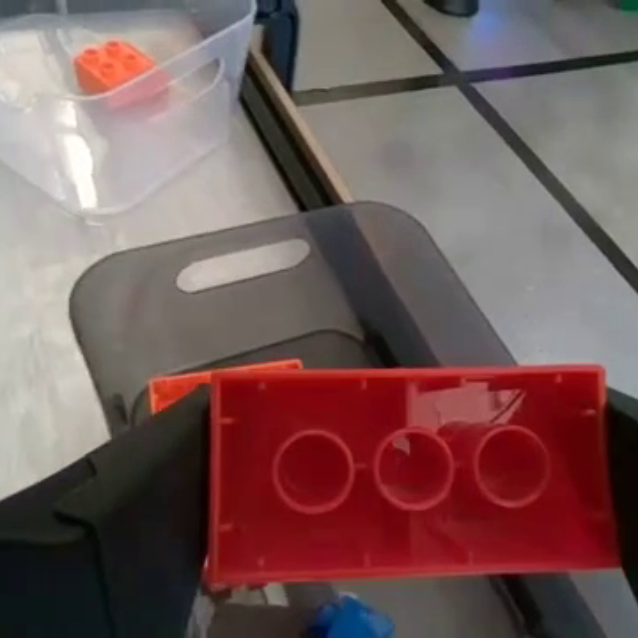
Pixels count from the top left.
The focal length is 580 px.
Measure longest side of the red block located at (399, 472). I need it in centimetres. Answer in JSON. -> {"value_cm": 6.1}
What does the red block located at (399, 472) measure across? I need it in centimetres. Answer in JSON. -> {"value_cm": 3.0}
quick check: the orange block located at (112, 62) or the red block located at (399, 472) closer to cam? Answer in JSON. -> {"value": "red block"}
